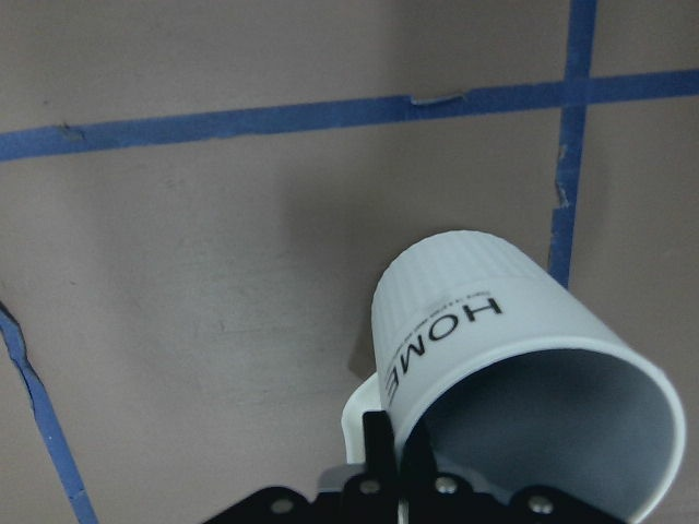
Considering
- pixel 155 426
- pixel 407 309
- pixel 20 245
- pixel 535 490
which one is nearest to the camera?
pixel 535 490

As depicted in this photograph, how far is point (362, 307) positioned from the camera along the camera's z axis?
0.738 ft

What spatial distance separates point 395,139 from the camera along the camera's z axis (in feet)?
0.644

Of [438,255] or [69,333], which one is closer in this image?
[438,255]

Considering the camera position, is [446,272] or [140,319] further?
[140,319]

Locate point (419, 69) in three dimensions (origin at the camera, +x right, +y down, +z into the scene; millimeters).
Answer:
(25, -72, 187)

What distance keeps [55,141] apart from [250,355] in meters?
0.116

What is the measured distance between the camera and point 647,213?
217mm

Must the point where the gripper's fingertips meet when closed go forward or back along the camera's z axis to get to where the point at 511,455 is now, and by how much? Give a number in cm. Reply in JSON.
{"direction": "forward", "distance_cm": 2.6}

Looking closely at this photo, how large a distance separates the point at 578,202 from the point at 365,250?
0.092 m

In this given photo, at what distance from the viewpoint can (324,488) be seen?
0.403 ft

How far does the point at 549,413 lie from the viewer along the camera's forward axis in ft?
0.622

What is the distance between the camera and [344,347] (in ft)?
0.763

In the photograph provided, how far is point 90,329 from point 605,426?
0.207 metres

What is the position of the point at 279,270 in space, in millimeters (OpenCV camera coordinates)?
(-31, 3, 215)

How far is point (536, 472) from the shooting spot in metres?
0.177

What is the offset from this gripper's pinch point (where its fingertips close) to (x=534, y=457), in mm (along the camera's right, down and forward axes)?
(53, 12, 21)

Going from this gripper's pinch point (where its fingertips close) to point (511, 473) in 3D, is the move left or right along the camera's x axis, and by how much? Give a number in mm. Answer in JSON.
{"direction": "right", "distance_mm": 45}

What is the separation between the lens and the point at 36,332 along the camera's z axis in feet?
0.716

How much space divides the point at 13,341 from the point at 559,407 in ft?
0.745

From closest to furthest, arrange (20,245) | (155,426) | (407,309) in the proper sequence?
(407,309) → (20,245) → (155,426)

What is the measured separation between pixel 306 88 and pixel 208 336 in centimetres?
11.4

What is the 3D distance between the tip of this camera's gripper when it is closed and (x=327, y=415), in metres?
0.092

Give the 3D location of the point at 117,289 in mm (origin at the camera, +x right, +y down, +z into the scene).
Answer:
(-99, 11, 213)

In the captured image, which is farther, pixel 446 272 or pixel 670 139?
pixel 670 139

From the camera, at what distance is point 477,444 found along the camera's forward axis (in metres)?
0.194

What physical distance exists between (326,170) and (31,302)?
13.6cm
